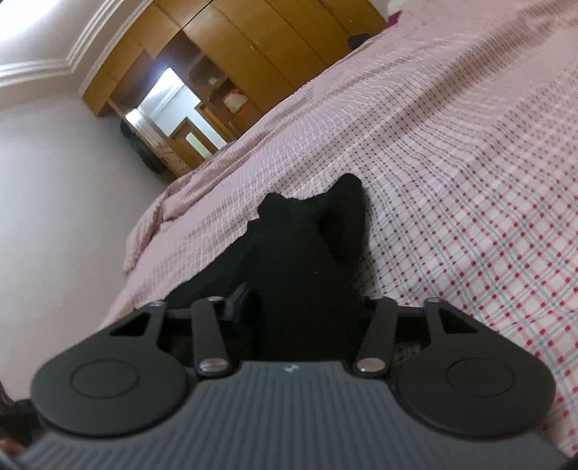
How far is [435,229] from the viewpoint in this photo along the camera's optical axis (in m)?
0.116

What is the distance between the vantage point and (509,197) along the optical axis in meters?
0.093

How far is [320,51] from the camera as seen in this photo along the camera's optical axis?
2.272m

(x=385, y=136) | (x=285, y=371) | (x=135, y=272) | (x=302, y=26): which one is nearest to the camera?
(x=285, y=371)

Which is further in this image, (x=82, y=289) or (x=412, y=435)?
(x=82, y=289)

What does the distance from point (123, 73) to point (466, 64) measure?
3331 millimetres

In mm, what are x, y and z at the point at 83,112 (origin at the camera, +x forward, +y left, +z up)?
(2257, 2516, 1365)

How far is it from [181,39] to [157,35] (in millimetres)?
279

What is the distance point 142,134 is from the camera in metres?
2.516

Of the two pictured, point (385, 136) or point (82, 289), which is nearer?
point (385, 136)

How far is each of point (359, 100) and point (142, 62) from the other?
10.356ft

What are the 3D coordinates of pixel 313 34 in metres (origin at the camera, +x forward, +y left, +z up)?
(2.184, -0.190, 1.913)

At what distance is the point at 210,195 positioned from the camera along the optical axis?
32.38 inches

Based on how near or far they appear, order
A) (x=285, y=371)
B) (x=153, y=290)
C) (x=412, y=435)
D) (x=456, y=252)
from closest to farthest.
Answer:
(x=412, y=435) → (x=285, y=371) → (x=456, y=252) → (x=153, y=290)

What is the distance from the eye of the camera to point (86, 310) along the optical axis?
4.742 ft

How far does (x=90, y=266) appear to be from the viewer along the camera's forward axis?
5.422ft

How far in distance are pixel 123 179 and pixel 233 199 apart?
2.645 m

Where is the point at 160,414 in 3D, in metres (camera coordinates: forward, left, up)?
(0.038, 0.026, -0.036)

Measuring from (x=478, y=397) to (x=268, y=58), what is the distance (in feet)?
9.399

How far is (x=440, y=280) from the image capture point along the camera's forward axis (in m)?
0.096

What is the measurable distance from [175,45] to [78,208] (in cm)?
200.0

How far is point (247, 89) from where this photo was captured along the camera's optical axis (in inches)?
97.50

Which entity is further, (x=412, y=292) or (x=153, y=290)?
(x=153, y=290)
